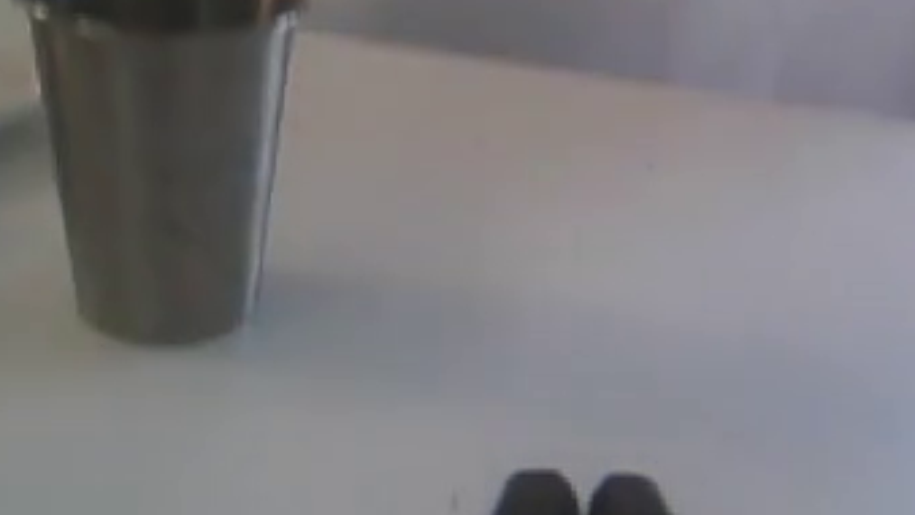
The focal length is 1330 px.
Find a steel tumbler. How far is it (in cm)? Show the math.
Pixel: (161, 142)
Opposite edges: (48, 143), (276, 148)
Apparent span = √((276 − 48)² + (148 − 143)²) = 228 px
Real span ≈ 7.0 cm
Distance = focal length × real span / apparent span = 1330 × 7.0 / 228 = 40.8 cm
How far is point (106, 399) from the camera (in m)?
0.447
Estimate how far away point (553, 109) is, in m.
0.715
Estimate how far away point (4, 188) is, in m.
0.567
